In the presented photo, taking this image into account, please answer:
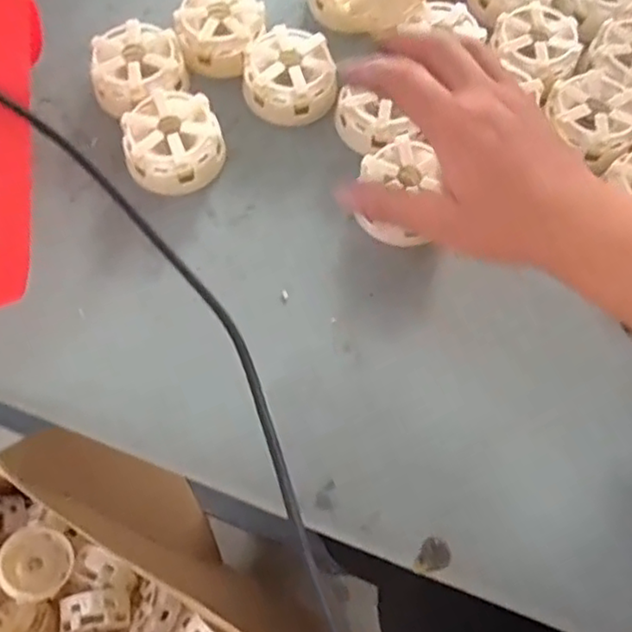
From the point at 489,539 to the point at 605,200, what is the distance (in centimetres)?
19.6

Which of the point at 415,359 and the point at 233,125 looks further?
the point at 233,125

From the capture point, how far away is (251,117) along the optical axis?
469mm

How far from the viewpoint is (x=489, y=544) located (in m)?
0.373

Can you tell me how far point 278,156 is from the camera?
454 mm

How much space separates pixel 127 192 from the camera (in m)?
0.435

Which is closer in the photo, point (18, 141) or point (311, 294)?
point (18, 141)

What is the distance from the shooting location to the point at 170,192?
0.436 metres

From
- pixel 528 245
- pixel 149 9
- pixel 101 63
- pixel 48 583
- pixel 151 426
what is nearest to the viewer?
pixel 528 245

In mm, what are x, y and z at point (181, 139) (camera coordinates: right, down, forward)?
(-88, -115, 426)

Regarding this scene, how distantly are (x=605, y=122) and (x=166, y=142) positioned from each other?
0.294 meters

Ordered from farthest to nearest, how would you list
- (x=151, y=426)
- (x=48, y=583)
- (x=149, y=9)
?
1. (x=48, y=583)
2. (x=149, y=9)
3. (x=151, y=426)

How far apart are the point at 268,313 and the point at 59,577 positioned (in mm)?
426

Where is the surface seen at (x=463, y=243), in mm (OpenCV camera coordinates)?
(76, -37, 337)

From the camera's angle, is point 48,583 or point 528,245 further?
point 48,583

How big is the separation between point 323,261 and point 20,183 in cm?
18.0

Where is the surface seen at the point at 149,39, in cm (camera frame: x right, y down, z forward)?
(-11.7, -19.4, 45.9)

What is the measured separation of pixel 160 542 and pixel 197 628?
15.0 cm

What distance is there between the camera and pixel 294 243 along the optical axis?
0.425 metres

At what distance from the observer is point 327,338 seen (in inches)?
15.92

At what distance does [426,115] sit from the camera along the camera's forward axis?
0.334m

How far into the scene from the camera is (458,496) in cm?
38.1

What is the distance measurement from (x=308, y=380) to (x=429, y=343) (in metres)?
0.077
